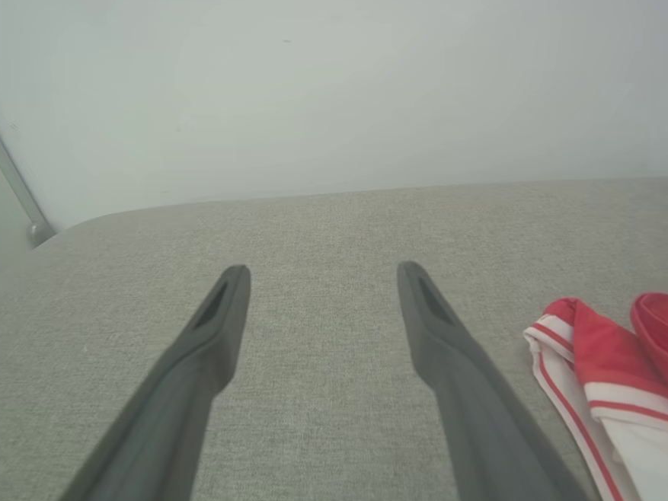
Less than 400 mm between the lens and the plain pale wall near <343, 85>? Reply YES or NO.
NO.
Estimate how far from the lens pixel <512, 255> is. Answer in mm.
304
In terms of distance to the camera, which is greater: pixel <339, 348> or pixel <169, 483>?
pixel <339, 348>
